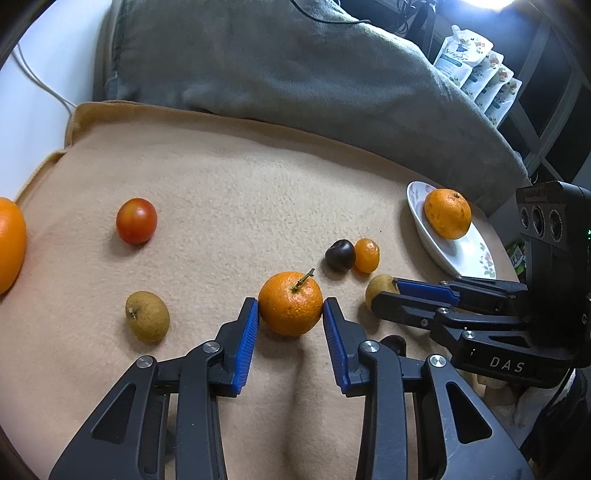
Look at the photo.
Let me check the distance from the red tomato at (136,217) to the dark fruit at (339,257). No need to be exact. 145 mm
open gripper how much for the dark fruit at (339,257)? No need to be exact. 25 mm
Depth estimate for the plate at (466,255), please. No need to be exact. 257 mm
Give me the range from the camera to the grey blanket at (358,85). No need to be exact. 213 mm
